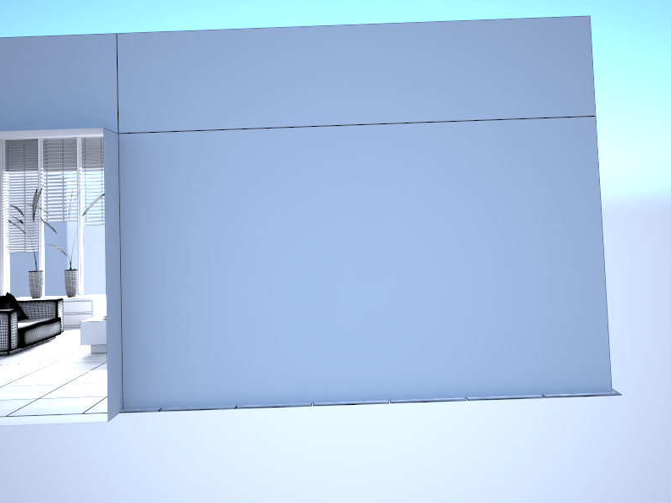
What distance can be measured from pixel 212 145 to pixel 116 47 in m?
1.14

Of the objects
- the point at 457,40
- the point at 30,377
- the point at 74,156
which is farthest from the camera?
the point at 74,156

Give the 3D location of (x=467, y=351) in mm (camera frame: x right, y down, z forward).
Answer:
(1057, 794, 6048)

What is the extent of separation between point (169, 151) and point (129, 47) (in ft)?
3.04

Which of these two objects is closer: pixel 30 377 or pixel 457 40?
pixel 457 40

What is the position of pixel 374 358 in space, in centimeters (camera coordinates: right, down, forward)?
(31, 85, 607)

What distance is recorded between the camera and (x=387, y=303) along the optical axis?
6.05 m

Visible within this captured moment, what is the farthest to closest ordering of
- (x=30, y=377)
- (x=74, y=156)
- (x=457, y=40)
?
(x=74, y=156)
(x=30, y=377)
(x=457, y=40)

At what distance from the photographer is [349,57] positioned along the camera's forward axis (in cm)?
600

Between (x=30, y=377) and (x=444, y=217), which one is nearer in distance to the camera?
(x=444, y=217)

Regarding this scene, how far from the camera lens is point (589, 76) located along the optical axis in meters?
5.95

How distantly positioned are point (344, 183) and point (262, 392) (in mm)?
1800

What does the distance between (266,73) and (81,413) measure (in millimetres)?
3078

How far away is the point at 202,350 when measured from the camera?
240 inches

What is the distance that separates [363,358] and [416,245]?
100 centimetres

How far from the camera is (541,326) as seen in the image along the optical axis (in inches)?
237

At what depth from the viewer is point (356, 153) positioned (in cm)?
602

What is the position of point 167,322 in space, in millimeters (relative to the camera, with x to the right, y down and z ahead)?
(-1351, 566, 6100)

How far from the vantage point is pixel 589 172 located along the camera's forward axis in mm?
5979

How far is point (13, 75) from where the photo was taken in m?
6.07

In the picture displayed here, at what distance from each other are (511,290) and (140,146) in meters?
3.23

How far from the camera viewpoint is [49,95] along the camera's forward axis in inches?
239

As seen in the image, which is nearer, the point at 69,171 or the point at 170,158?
the point at 170,158
